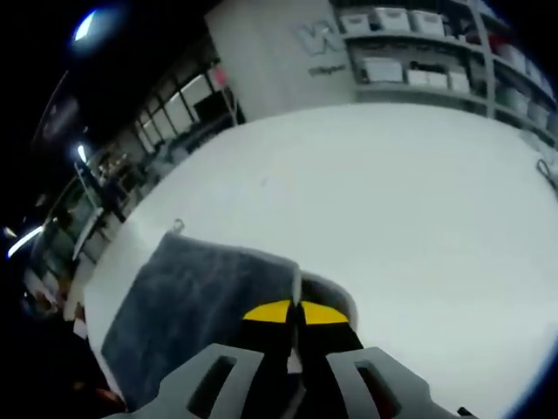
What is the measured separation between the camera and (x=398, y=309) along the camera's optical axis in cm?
9.2

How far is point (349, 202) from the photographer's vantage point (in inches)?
6.86

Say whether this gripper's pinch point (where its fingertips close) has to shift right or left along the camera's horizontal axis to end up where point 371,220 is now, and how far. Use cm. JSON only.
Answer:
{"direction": "right", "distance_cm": 6.0}

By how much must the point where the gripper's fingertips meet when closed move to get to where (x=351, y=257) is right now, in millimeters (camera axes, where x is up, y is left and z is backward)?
(26, -35, -4)

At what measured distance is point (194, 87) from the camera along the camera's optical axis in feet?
9.466

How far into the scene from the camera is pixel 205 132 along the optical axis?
2.133 metres

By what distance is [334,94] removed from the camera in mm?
1995

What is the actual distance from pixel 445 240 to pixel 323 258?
10.5 cm

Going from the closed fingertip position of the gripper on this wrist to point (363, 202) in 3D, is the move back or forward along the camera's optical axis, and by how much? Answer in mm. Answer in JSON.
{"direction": "forward", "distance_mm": 41}

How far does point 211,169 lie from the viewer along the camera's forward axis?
381 millimetres

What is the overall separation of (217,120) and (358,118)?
2.549 m

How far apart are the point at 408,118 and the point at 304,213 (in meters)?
0.339

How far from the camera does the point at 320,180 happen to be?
0.215 meters

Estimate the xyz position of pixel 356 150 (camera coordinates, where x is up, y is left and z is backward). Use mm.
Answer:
(97, -96, -243)

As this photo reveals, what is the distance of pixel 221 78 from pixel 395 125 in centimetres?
279.3

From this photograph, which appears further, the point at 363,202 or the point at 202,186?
the point at 202,186

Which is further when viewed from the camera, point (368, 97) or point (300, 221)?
point (368, 97)

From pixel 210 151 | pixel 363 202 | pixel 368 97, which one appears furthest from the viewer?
pixel 368 97

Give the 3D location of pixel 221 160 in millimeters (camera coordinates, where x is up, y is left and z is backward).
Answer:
(138, 164, -406)

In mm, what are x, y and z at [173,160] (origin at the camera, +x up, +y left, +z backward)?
(772, 1567, -2040)

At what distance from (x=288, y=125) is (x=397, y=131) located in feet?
0.937

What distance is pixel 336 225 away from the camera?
15.8cm

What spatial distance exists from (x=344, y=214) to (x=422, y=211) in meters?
0.075

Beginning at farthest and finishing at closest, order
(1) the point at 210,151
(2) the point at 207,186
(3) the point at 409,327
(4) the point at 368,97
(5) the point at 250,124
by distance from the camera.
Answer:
1. (4) the point at 368,97
2. (5) the point at 250,124
3. (1) the point at 210,151
4. (2) the point at 207,186
5. (3) the point at 409,327

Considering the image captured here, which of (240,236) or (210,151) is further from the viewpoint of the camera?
(210,151)

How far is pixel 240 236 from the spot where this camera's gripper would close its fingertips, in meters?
0.093

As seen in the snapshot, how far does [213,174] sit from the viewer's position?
0.357 m
